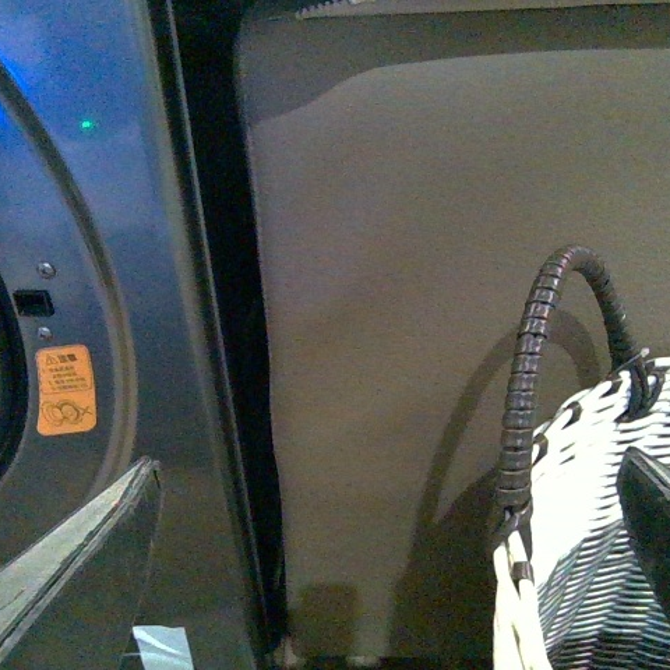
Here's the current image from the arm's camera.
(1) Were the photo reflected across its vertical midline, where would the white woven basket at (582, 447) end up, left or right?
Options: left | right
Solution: left
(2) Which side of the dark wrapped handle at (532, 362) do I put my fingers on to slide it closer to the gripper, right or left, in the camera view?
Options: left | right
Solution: right
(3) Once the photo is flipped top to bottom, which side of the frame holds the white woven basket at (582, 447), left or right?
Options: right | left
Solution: right
